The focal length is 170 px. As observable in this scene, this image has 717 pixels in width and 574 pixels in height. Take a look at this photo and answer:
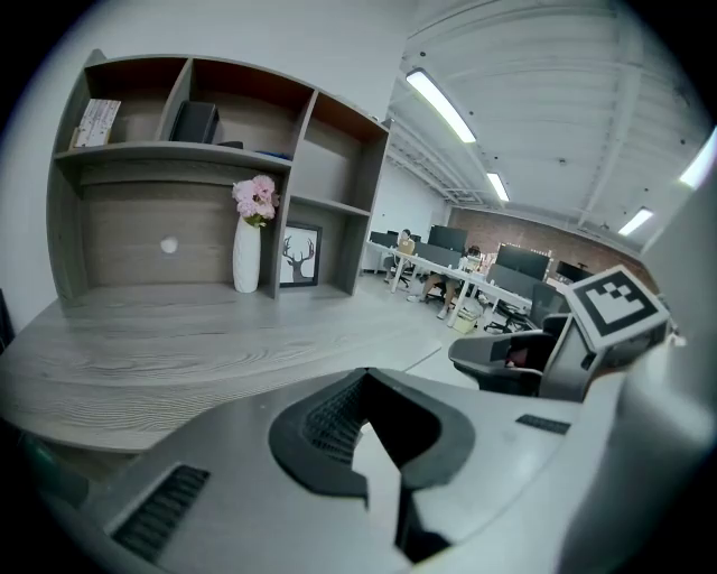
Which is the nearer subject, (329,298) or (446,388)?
(446,388)

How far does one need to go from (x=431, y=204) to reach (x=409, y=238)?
184.8 centimetres

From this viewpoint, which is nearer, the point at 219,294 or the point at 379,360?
the point at 379,360

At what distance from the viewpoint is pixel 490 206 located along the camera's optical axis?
151.33 inches

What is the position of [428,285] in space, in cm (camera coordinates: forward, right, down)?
(284.4, 116.9, -2.4)

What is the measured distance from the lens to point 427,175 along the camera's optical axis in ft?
11.722

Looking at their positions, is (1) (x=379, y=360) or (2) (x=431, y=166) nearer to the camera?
(1) (x=379, y=360)

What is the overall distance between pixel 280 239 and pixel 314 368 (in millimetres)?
297

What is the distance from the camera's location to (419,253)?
2.616 meters

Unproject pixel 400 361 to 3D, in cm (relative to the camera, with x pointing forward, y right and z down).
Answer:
(31.3, 7.6, 14.7)

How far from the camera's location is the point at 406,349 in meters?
0.355

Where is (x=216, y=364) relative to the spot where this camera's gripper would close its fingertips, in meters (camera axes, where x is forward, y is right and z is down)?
(0.085, -0.225, 0.064)

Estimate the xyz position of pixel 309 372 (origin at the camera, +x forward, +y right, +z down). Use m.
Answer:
(0.240, -0.080, 0.134)

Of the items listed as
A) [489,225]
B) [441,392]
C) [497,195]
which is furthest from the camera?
[489,225]

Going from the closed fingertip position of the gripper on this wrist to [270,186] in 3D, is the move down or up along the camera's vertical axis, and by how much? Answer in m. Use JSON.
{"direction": "up", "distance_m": 0.294}

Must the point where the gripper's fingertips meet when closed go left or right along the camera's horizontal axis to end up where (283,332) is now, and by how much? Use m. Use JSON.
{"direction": "left", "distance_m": 0.162}

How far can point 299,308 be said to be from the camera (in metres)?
0.413

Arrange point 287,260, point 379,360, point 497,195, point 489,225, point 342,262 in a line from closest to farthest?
point 379,360
point 287,260
point 342,262
point 497,195
point 489,225

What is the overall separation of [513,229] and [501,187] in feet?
5.549

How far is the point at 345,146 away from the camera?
0.480 m

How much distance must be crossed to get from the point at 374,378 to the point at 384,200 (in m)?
4.102

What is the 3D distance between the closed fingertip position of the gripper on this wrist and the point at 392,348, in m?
0.258

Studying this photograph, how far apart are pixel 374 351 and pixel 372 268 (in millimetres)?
3733

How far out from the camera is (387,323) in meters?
0.450

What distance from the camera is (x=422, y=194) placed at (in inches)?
162.12

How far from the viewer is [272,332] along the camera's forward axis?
303mm

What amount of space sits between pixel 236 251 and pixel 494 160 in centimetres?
394.0
